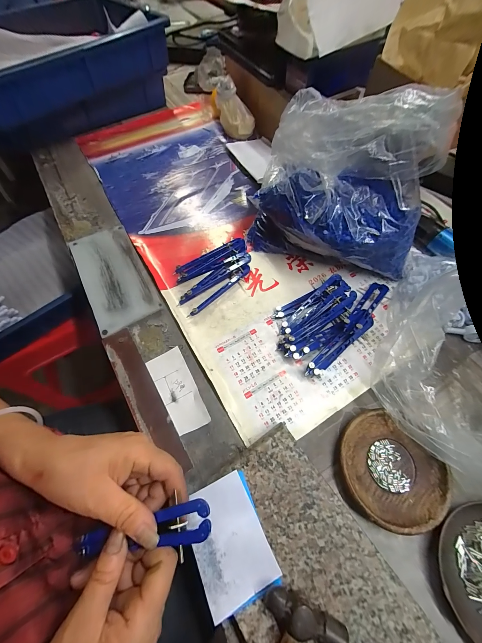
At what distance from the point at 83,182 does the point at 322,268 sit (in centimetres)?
51.0

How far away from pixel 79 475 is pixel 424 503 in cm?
32.9

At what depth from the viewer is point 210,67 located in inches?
24.01

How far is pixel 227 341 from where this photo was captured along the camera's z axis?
34.9cm

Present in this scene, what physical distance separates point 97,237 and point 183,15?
1.316 meters

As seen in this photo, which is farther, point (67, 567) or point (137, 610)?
point (67, 567)

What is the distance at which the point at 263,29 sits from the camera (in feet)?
1.428

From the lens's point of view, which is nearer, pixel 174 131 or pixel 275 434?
pixel 275 434

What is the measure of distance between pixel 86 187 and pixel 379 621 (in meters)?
0.738

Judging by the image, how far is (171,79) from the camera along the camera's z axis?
2.344 ft

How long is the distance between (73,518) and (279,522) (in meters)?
0.197

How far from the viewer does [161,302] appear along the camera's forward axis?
372 mm

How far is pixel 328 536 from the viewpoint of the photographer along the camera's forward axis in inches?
9.21

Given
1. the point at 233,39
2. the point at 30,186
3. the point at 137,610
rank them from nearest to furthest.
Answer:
the point at 137,610 < the point at 233,39 < the point at 30,186

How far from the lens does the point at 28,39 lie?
562 mm

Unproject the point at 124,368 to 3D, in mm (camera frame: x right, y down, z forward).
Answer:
(-153, 62, 328)

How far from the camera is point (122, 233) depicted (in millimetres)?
437

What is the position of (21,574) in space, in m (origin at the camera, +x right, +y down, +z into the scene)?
(-0.156, 0.180, 0.177)

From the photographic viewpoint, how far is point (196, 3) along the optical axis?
1.018m

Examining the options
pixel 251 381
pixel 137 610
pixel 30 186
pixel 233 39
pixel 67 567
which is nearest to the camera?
pixel 137 610

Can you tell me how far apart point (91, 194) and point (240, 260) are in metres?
0.351

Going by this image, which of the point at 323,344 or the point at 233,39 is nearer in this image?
the point at 323,344

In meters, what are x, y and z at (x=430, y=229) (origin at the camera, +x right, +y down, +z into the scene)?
(0.300, -0.146, 0.394)
